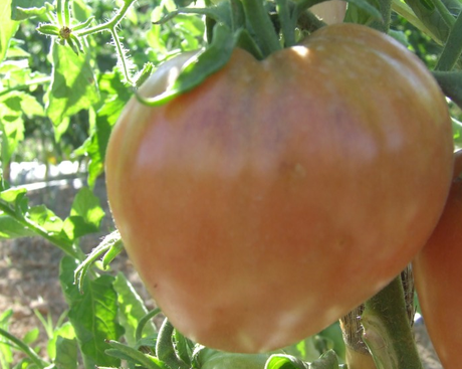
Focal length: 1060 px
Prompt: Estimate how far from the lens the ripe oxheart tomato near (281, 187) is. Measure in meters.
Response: about 0.297 meters

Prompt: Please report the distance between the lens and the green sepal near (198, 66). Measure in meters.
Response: about 0.302 meters

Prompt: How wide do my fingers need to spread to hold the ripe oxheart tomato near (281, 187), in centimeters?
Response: about 10.1 centimeters

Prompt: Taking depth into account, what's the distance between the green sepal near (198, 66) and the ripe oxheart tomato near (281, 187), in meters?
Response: about 0.042 meters

